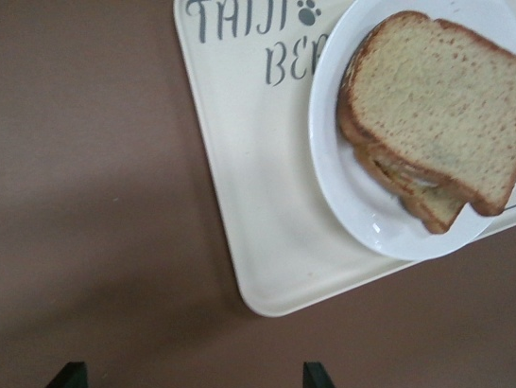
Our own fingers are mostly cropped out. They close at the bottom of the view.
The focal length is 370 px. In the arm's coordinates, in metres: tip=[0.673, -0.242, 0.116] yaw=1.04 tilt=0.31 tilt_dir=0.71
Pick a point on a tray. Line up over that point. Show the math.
Tray: at (264, 219)
Where the gripper would land: (159, 285)
Offset right in the image ~ 0.087 m
Offset up in the image ~ 0.045 m
Image right, in the arm's axes = (cos(yaw), sin(yaw)) = (cos(1.04), sin(1.04)) = (0.506, 0.862)
Image up, in the arm's axes = (-sin(yaw), cos(yaw)) = (-0.862, 0.506)
Move = offset right * image right + offset up * image up = 0.087 * (0.506, 0.862) + 0.045 * (-0.862, 0.506) = (0.005, 0.098) m
New position = tip + move = (0.673, -0.242) + (0.005, 0.098) = (0.678, -0.144) m
Distance to move = sqrt(0.005**2 + 0.098**2) = 0.098 m
Lined up already (within 0.02 m)? 0.098 >= 0.02, so no
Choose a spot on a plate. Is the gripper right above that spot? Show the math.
Plate: at (359, 199)
Where the gripper would land: (159, 285)
Offset right in the image ~ 0.169 m
Offset up in the image ~ 0.058 m
Image right, in the arm's axes = (cos(yaw), sin(yaw)) = (cos(1.04), sin(1.04)) = (0.506, 0.862)
Image up, in the arm's axes = (-sin(yaw), cos(yaw)) = (-0.862, 0.506)
Move = offset right * image right + offset up * image up = 0.169 * (0.506, 0.862) + 0.058 * (-0.862, 0.506) = (0.036, 0.175) m
New position = tip + move = (0.673, -0.242) + (0.036, 0.175) = (0.709, -0.067) m
Distance to move = sqrt(0.036**2 + 0.175**2) = 0.179 m
Lined up (within 0.02 m)? 0.179 >= 0.02, so no
